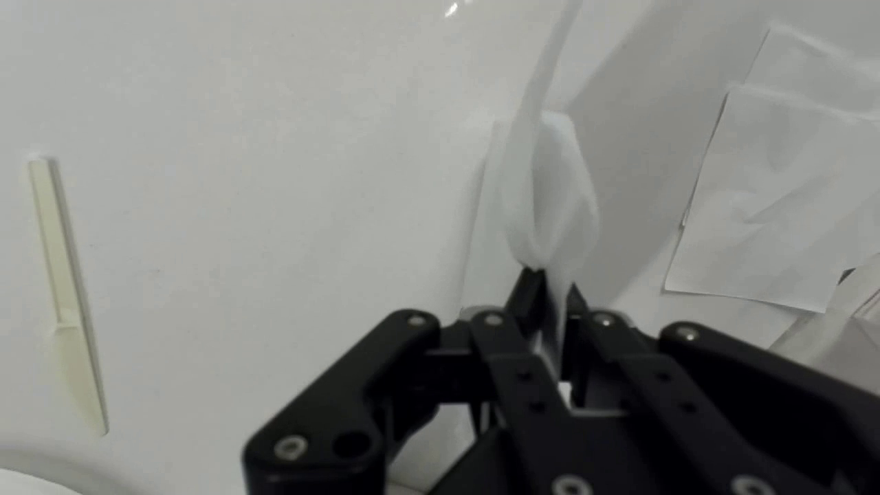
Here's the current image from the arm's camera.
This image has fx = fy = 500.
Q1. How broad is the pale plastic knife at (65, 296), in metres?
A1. approximately 0.015 metres

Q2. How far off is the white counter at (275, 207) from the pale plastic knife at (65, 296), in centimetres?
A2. approximately 11.0 centimetres

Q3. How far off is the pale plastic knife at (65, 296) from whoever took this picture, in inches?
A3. approximately 9.8 inches

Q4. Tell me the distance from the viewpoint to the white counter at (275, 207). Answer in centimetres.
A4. approximately 25.5 centimetres

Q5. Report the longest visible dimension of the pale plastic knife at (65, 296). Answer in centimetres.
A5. approximately 14.6 centimetres

